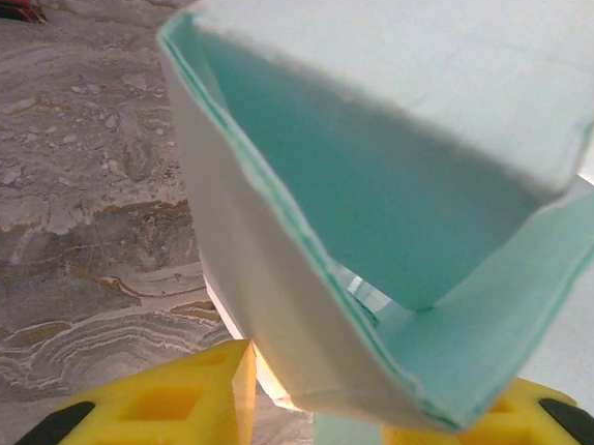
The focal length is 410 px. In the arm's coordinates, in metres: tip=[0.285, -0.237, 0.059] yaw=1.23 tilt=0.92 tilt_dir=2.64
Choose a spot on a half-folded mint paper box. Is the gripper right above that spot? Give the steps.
Half-folded mint paper box: at (407, 156)
Where the gripper would land: (286, 375)
Gap right in the image ≈ 0.003 m
Gap up in the image ≈ 0.022 m
Image right, in the arm's axes = (cos(yaw), sin(yaw)) = (cos(1.23), sin(1.23)) = (0.334, 0.942)
Image up, in the arm's axes = (-sin(yaw), cos(yaw)) = (-0.942, 0.334)
Move = gap right · image right + gap up · image up = 0.003 · (0.334, 0.942) + 0.022 · (-0.942, 0.334) = (-0.020, 0.010) m
Target = tip + move = (0.285, -0.237) + (-0.020, 0.010) = (0.265, -0.227) m
Distance to move = √((-0.020)² + 0.010²) = 0.022 m
Lined up (within 0.02 m)? 0.022 ≥ 0.02, so no
